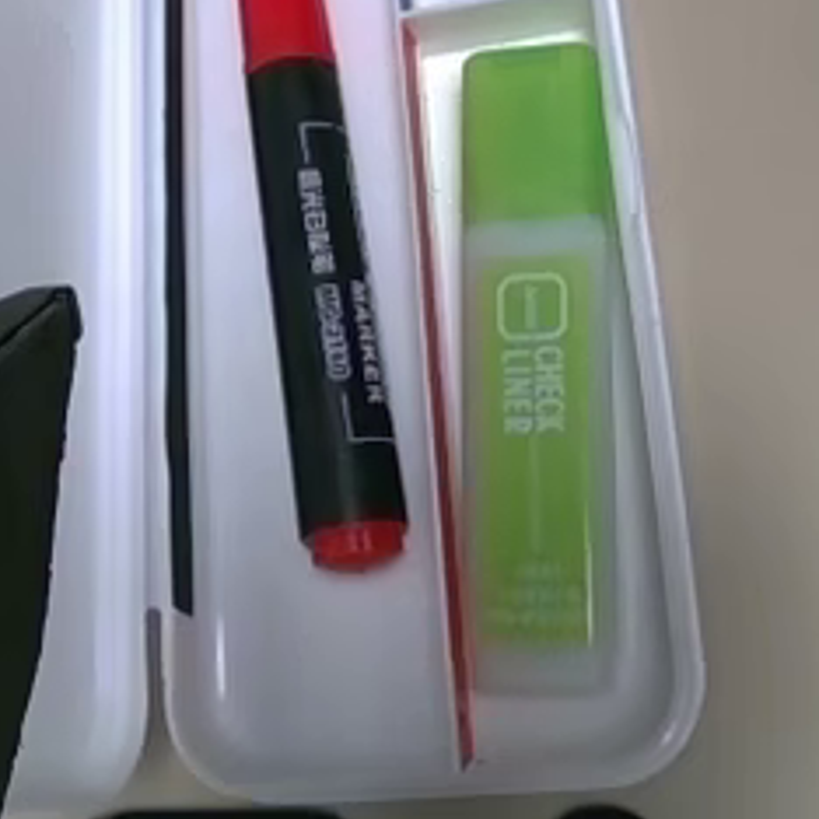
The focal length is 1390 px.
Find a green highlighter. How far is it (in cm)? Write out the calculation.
Pixel: (540, 173)
Opposite edges: (540, 47), (540, 691)
Size in the image = 691 - 47 = 644 px
Actual size ~ 11.0 cm
Distance = focal length * actual size / size in the image = 1390 * 11.0 / 644 = 23.7 cm
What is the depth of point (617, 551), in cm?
22.4
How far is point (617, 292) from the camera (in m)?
0.24
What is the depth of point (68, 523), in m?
0.23
